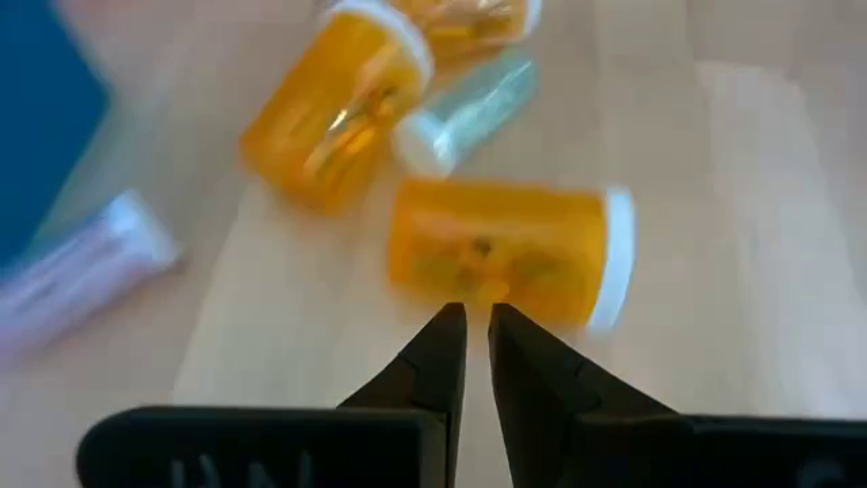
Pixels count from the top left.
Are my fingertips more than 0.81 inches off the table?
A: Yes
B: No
A
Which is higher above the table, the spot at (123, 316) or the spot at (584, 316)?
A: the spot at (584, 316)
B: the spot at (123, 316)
A
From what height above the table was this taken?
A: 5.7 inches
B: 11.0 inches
A
